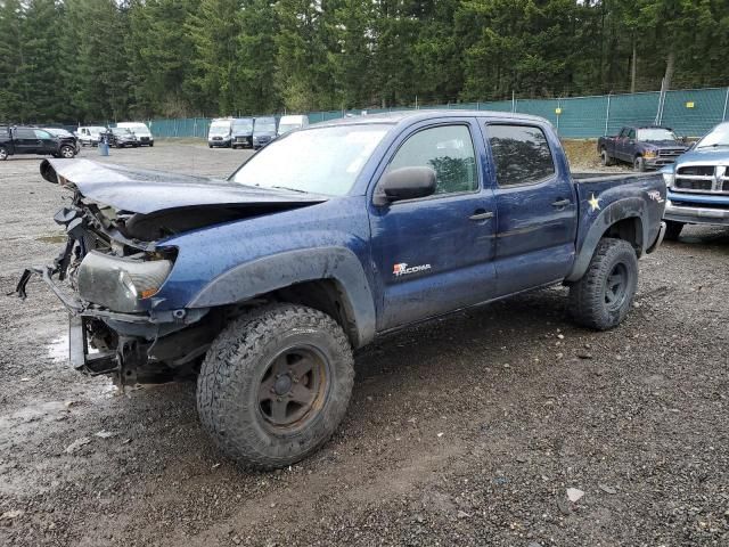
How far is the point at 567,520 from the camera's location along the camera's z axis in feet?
8.37

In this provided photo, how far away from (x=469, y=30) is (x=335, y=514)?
1681 inches

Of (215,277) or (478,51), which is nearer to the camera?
(215,277)

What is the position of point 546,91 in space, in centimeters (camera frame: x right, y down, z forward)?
(1238, -1238, 3753)

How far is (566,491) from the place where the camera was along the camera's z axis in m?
2.75

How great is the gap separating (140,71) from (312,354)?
8057 centimetres

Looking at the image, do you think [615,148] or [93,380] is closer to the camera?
[93,380]

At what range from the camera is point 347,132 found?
12.5 ft

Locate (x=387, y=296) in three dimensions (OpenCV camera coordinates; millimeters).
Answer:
(141, 141, 3324)

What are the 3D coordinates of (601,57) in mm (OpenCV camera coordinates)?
(16859, -15323, 39094)

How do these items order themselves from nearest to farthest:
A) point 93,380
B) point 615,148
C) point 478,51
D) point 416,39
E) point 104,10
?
point 93,380 < point 615,148 < point 478,51 < point 416,39 < point 104,10

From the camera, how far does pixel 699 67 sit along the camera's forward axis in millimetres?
32250

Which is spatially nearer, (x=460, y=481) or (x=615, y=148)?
(x=460, y=481)

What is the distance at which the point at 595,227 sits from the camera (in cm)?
461

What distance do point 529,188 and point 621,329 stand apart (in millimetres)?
1768

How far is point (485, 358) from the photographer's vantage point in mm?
4371

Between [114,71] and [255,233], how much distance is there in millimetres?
84014

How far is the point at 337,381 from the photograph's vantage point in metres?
3.09

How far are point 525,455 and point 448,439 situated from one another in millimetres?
441

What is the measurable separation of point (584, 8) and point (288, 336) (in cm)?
4074

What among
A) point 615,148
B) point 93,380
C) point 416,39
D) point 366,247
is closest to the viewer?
point 366,247

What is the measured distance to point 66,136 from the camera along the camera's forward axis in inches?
1175

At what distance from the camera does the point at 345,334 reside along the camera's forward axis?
3.22 meters
